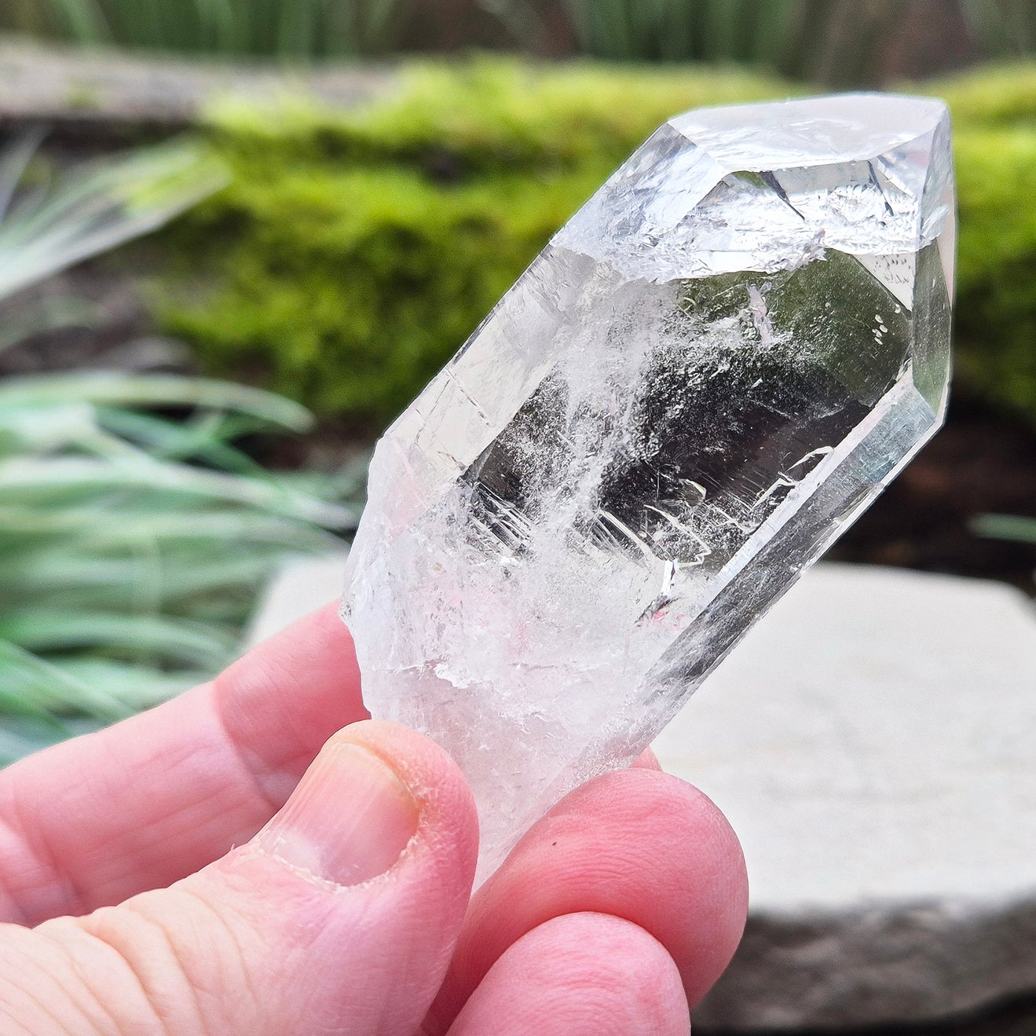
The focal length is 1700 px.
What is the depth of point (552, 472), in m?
0.156
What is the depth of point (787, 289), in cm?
15.1
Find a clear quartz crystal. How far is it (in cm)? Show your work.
Location: (655, 437)
Edge pixels: (426, 731), (914, 100)
Size in pixels = sqrt((914 - 426)^2 + (731 - 100)^2) = 798 px
Actual size: about 7.3 cm
Depth = focal length * actual size / size in pixels = 1700 * 7.3 / 798 = 15.6 cm
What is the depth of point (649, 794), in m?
0.159
